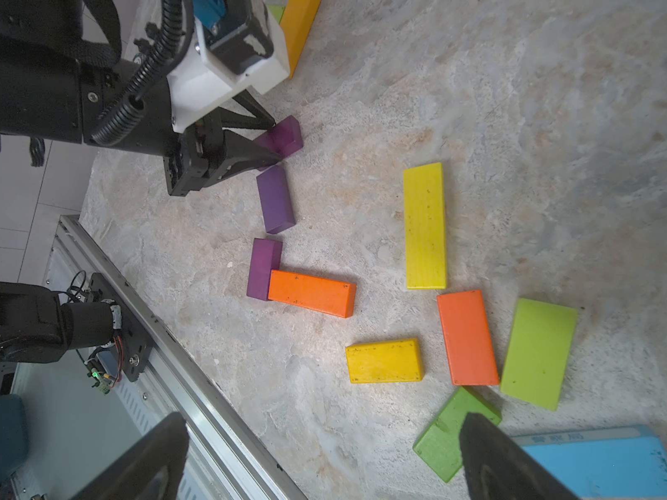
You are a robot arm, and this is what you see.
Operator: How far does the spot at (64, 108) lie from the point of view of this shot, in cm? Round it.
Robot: ~18cm
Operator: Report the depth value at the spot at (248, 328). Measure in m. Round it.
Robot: ~0.31m
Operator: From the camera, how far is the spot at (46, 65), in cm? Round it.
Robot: ~17cm
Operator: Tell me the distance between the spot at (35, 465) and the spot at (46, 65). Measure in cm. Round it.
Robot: ~79cm
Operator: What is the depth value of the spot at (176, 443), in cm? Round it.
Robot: ~8cm
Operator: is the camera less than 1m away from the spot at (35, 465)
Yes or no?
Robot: yes
